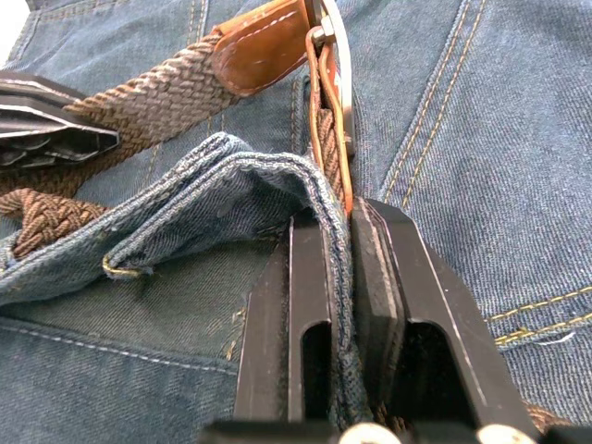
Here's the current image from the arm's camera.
Q1. Tell me if the buckle at (345, 69) is beyond 0.04 m from the camera.
A1. yes

Q2. the depth at point (235, 223)?
A2. Measured from the camera, point (235, 223) is 0.094 m away.

Q3. distance from camera to point (10, 54)?
A3. The range from the camera to point (10, 54) is 0.242 m.

Q4. Not the pixel distance, the real one: how far is point (133, 382) from point (347, 277)?
A4. In the real scene, point (133, 382) and point (347, 277) are separated by 0.070 m, point to point.

Q5. How far is point (347, 277) from me, looking through this camera?
A5. In this image, the depth of point (347, 277) is roughly 0.068 m.

Q6. How long would a straight line from the buckle at (345, 69) to point (235, 223) be?
A6. The real-world distance between the buckle at (345, 69) and point (235, 223) is approximately 0.049 m.

Q7. Has point (133, 382) got more than 0.07 m of space between it and the camera?
A7. yes

Q8. How far apart, point to point, are point (499, 303) and point (277, 341)?
A8. The estimated distance from point (277, 341) to point (499, 303) is 0.055 m.

